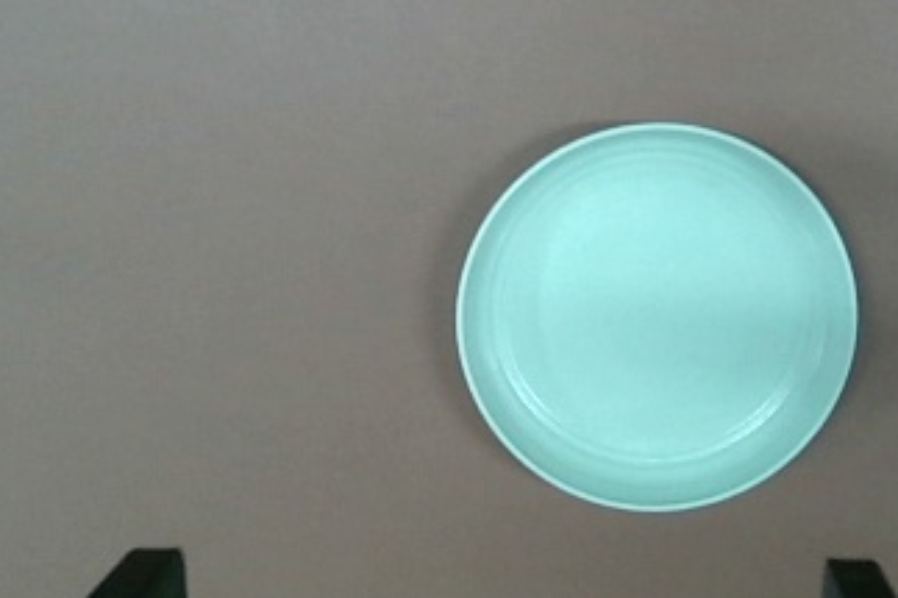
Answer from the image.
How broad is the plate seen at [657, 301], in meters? My estimate is 0.201 m.
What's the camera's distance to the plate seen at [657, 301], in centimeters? Approximately 56.1 cm.
